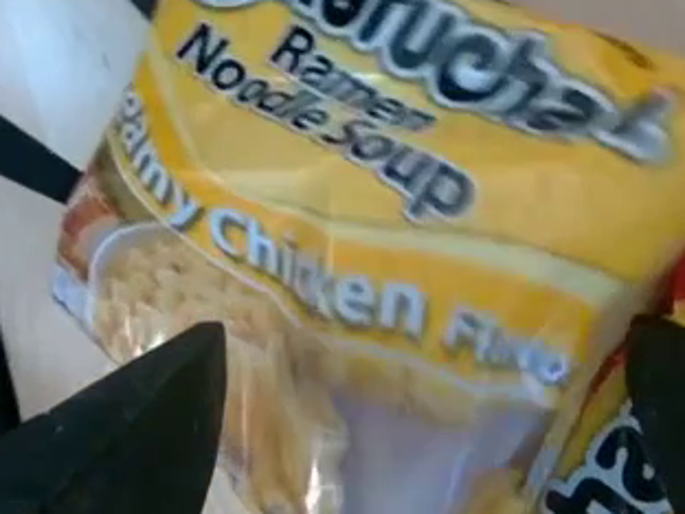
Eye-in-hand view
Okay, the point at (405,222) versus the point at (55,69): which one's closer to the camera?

The point at (405,222).

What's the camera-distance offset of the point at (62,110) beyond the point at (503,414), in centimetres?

12.1cm.

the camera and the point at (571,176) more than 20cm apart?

Nope.

